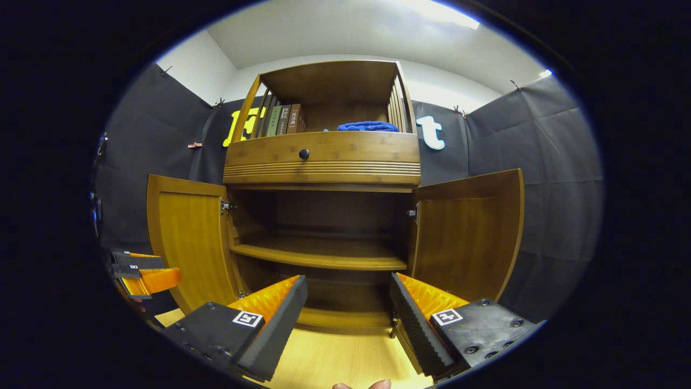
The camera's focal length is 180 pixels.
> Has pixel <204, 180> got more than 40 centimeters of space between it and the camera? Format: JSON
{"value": true}
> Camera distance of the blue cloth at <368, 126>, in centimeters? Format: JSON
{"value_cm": 47.8}
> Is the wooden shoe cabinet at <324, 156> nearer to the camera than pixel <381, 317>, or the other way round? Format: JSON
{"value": "wooden shoe cabinet at <324, 156>"}
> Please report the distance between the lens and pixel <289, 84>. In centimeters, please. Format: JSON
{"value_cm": 57.8}
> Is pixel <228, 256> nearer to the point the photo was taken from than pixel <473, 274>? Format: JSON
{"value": false}
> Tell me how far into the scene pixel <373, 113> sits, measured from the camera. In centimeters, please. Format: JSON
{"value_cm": 80.0}
